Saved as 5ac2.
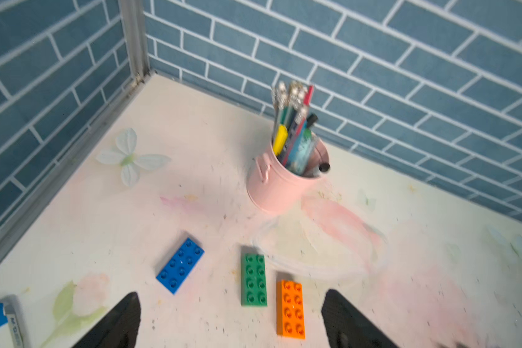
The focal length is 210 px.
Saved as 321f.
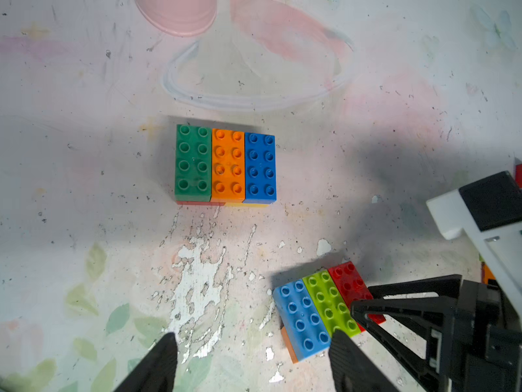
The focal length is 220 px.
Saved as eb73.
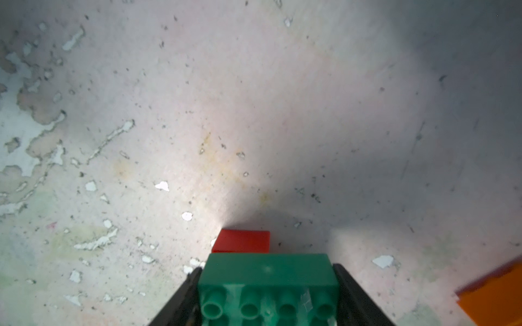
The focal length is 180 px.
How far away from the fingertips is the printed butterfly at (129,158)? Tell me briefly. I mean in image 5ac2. About 34.9 cm.
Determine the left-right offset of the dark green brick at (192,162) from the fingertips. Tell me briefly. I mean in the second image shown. It comes to 5.6 cm left.
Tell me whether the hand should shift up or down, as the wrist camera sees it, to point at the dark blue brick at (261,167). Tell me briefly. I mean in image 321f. Nudge it up.
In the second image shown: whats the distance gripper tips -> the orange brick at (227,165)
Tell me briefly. Approximately 14.8 cm.
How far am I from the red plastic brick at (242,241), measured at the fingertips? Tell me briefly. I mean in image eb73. I'd put it at 1.8 cm.
